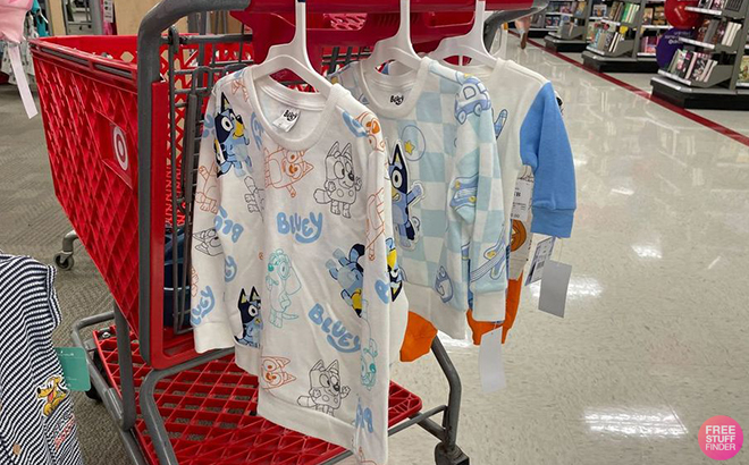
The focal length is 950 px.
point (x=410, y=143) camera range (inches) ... 52.3
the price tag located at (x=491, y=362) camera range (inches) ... 56.9
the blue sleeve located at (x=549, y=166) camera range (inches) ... 53.0
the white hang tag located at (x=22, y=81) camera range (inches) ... 62.4
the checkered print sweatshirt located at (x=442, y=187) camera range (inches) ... 52.8
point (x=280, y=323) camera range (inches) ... 50.0
